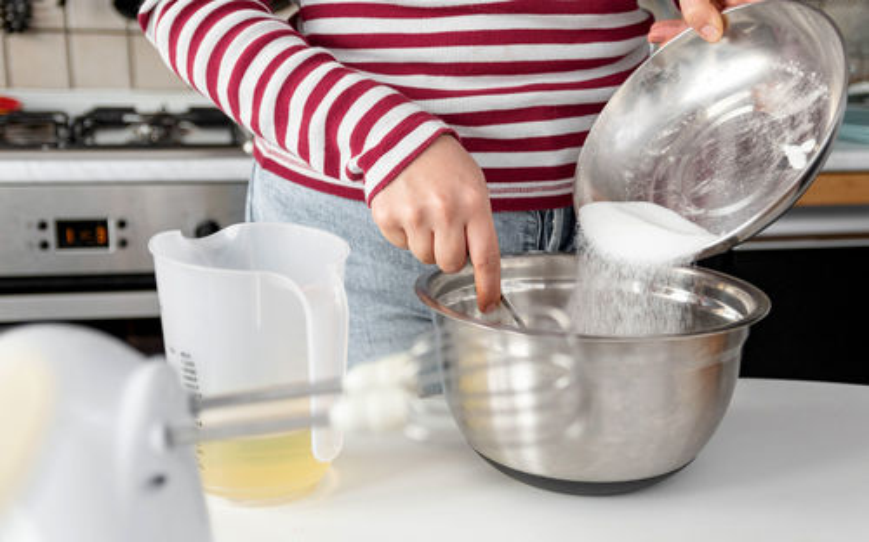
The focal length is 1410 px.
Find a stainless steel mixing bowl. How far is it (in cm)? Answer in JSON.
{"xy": [588, 377], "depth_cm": 90.0}
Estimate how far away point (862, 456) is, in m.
1.036
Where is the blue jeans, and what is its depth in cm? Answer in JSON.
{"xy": [386, 263], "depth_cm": 127.9}
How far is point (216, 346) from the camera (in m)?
0.921
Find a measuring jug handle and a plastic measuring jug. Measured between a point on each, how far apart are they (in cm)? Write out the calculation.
Measuring jug handle: at (327, 358), depth ≈ 91.8 cm
Plastic measuring jug: at (256, 341), depth ≈ 92.1 cm
Difference in the image plane ≈ 4.8 cm
Depth difference = 92.1 - 91.8 = 0.3 cm
Distance = √(difference in the image plane² + depth difference²) = √(4.8² + 0.3²) = 4.8 cm
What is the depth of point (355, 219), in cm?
126.8
